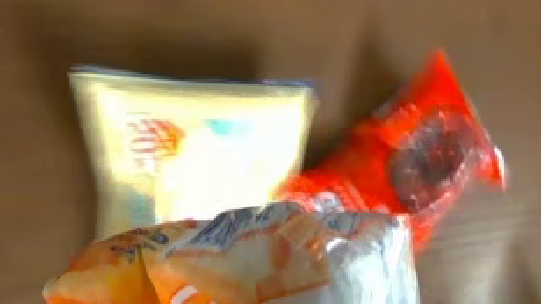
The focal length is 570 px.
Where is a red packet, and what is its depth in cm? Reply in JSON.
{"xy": [418, 148], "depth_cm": 39.9}
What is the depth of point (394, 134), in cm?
39.6
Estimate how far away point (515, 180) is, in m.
0.475
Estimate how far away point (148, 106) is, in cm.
31.0
